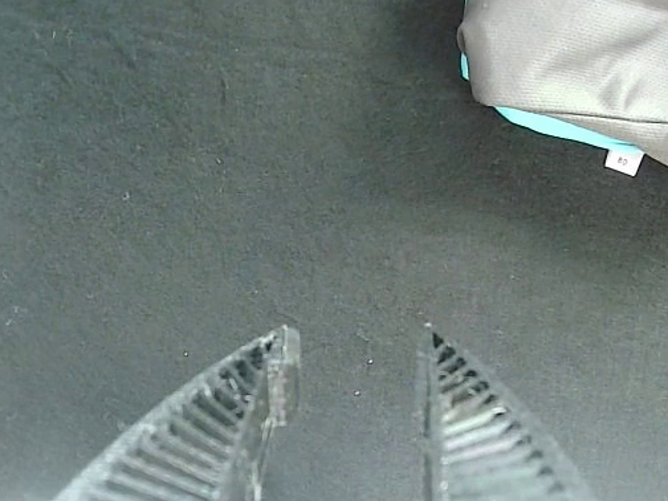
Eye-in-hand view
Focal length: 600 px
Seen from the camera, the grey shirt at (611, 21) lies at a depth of 20.3 centimeters.
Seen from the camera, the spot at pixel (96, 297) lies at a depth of 26.0 centimeters.
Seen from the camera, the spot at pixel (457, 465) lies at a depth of 9.1 centimeters.
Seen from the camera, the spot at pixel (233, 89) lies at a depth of 26.3 centimeters.
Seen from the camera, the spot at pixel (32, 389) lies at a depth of 25.9 centimeters.
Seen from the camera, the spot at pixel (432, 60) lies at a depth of 26.9 centimeters.
